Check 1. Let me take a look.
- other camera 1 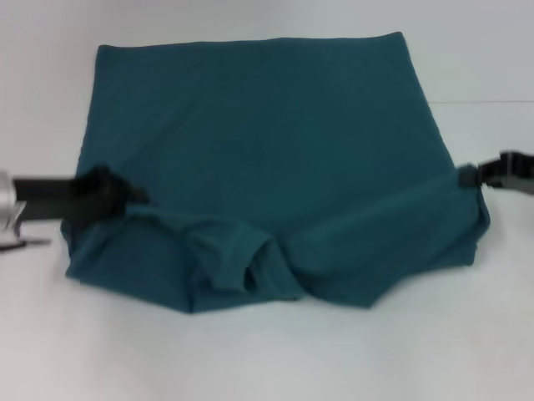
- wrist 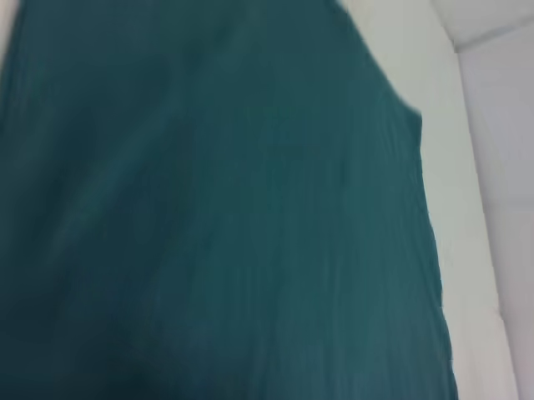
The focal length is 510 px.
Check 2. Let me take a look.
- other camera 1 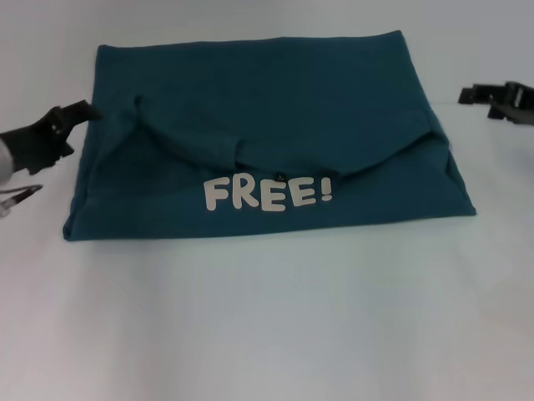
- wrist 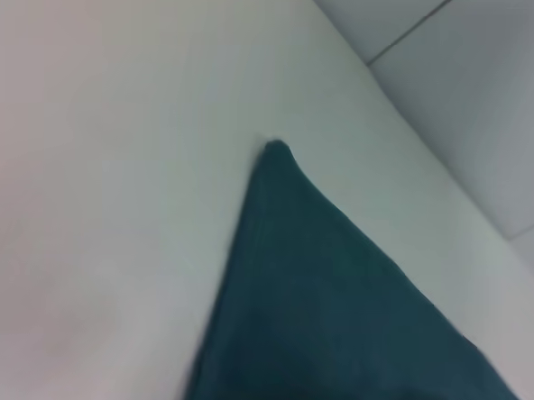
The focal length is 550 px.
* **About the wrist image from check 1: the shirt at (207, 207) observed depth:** 0.280 m
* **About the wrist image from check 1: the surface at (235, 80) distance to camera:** 0.336 m
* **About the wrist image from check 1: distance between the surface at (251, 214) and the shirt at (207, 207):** 0.041 m
